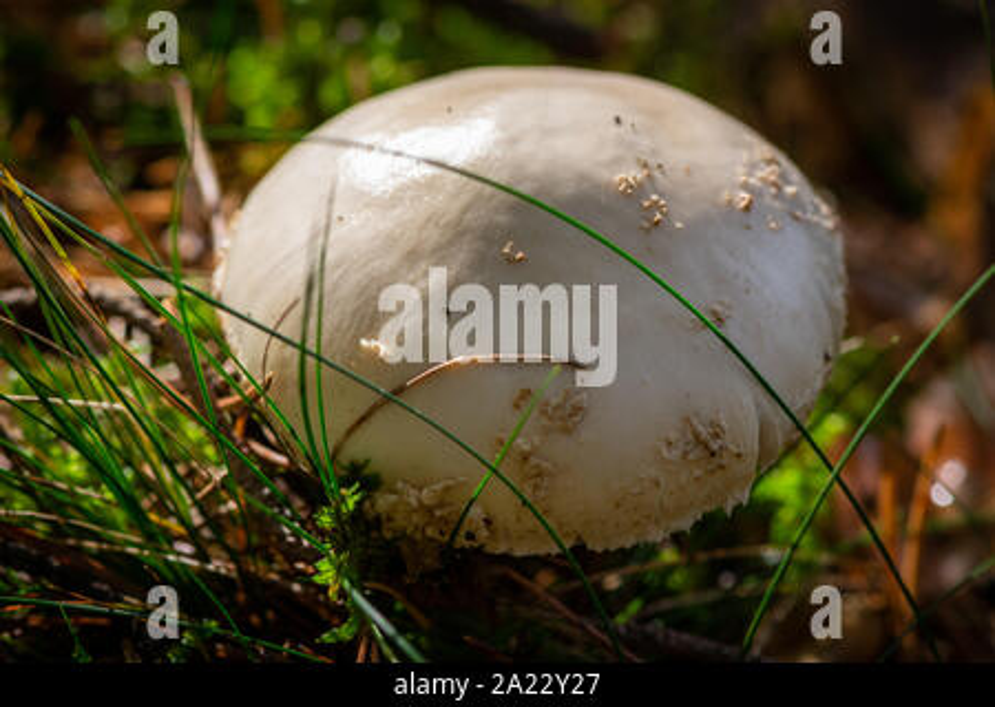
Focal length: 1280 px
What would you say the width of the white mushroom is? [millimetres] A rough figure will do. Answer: about 88 mm
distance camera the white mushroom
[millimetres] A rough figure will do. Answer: about 181 mm
